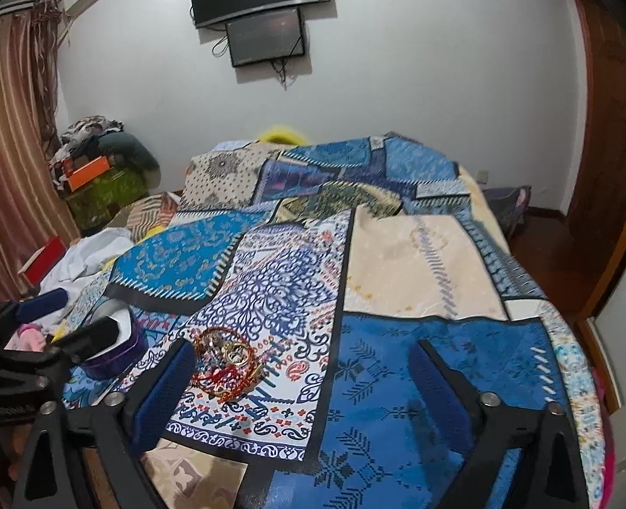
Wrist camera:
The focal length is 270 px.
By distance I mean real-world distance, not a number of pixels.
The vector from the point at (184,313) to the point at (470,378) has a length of 30.0 cm.
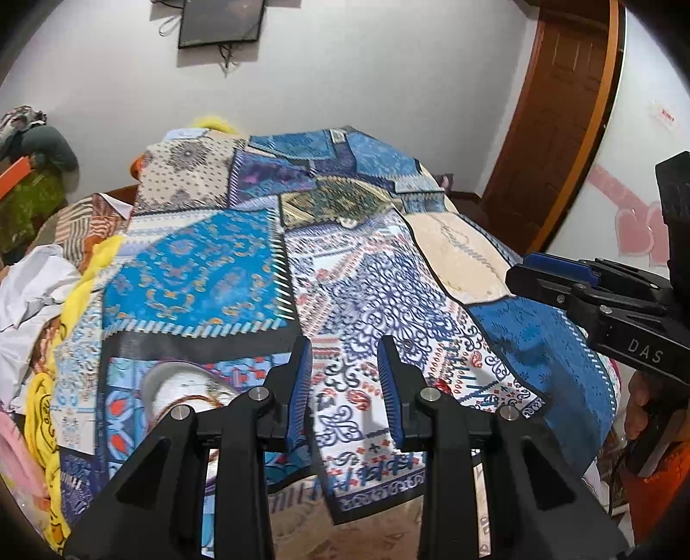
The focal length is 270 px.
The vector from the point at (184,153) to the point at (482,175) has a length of 229.4 cm.
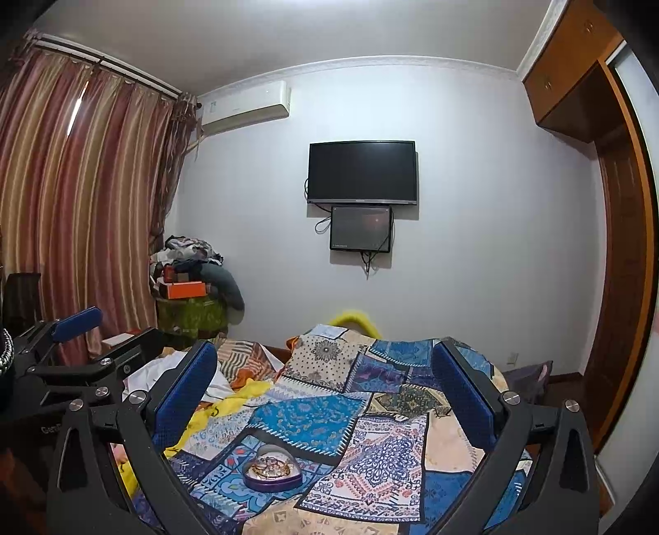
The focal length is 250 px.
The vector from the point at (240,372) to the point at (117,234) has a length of 142.4 cm.
